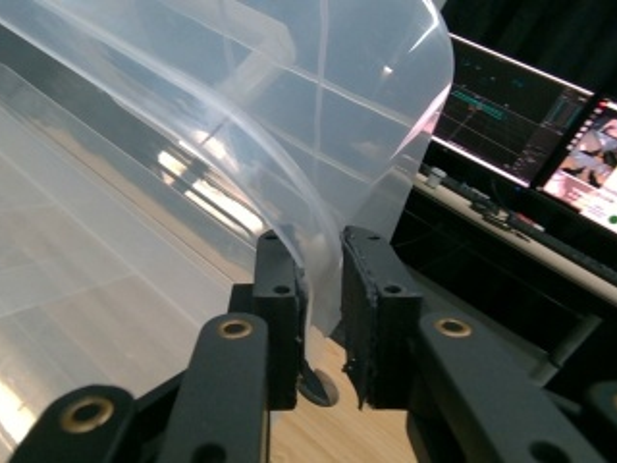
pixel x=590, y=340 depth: 175.6 cm
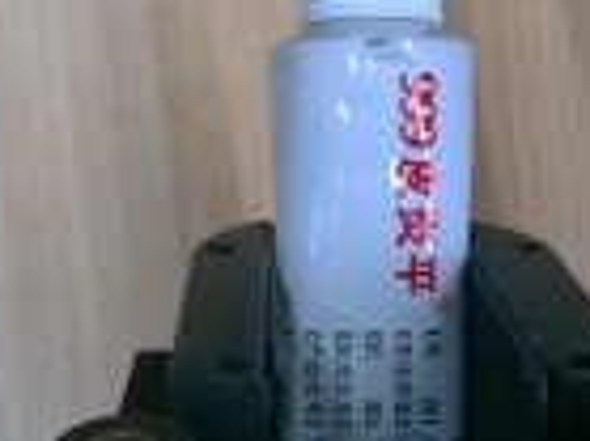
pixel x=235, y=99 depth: 15.2 cm
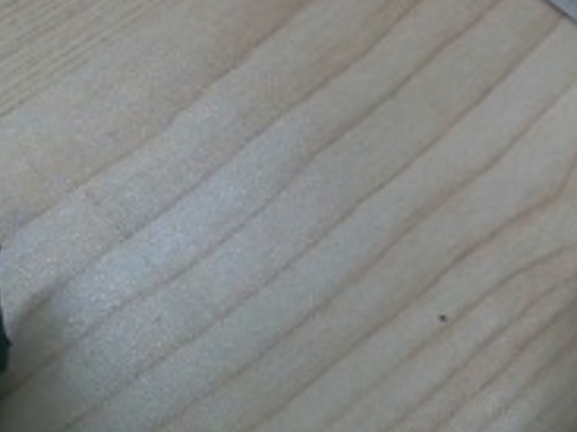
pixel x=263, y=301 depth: 9.8 cm
